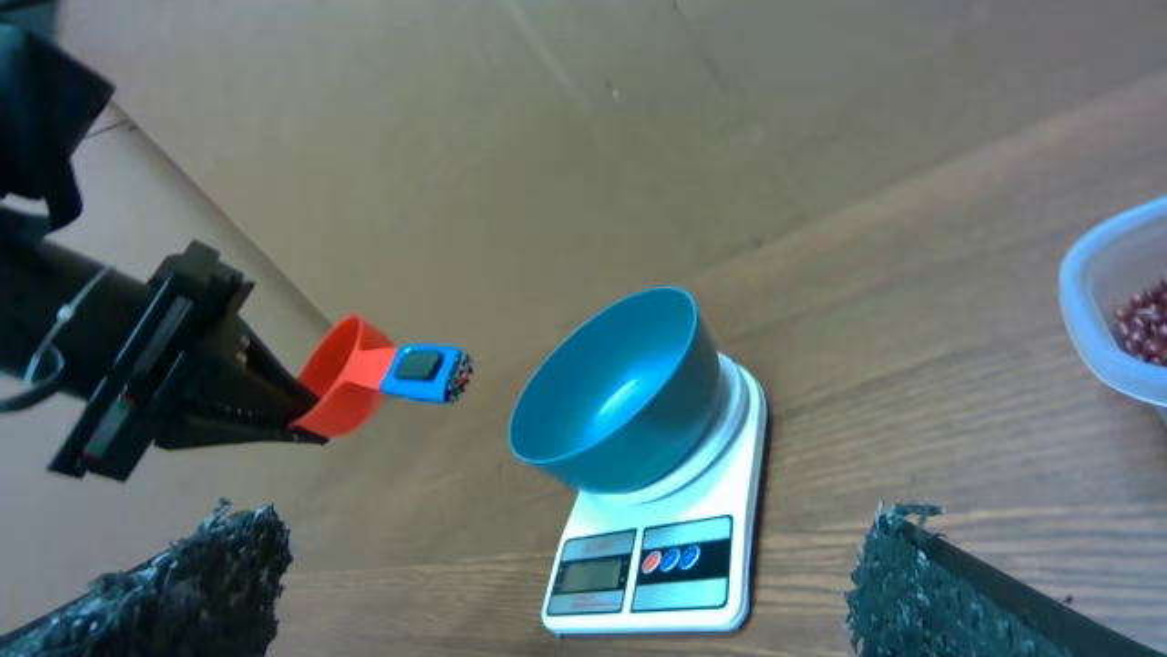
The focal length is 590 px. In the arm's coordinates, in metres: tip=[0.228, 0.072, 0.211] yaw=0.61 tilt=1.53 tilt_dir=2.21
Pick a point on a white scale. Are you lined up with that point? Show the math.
White scale: pixel (650, 573)
Going straight down, the gripper lands: below the picture
Offset right in the picture ≈ -0.103 m
Offset up in the picture ≈ 0.186 m
Picture right, in the arm's axes = (cos(yaw), sin(yaw)) = (cos(0.61), sin(0.61)) = (0.820, 0.573)
Picture up, in the arm's axes = (-sin(yaw), cos(yaw)) = (-0.573, 0.820)
Move = offset right × picture right + offset up × picture up = -0.103 × (0.820, 0.573) + 0.186 × (-0.573, 0.820) = (-0.191, 0.094) m
Target = tip + move = (0.228, 0.072) + (-0.191, 0.094) = (0.037, 0.166) m
Length of the move = √((-0.191)² + 0.094²) = 0.213 m
Lined up (within 0.02 m)? 0.213 ≥ 0.02, so no
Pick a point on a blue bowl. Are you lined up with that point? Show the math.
Blue bowl: pixel (653, 398)
Going straight down, the gripper lands: below the picture
Offset right in the picture ≈ -0.041 m
Offset up in the picture ≈ 0.225 m
Picture right, in the arm's axes = (cos(yaw), sin(yaw)) = (cos(0.61), sin(0.61)) = (0.820, 0.573)
Picture up, in the arm's axes = (-sin(yaw), cos(yaw)) = (-0.573, 0.820)
Move = offset right × picture right + offset up × picture up = -0.041 × (0.820, 0.573) + 0.225 × (-0.573, 0.820) = (-0.163, 0.161) m
Target = tip + move = (0.228, 0.072) + (-0.163, 0.161) = (0.065, 0.233) m
Length of the move = √((-0.163)² + 0.161²) = 0.229 m
Lined up (within 0.02 m)? 0.229 ≥ 0.02, so no
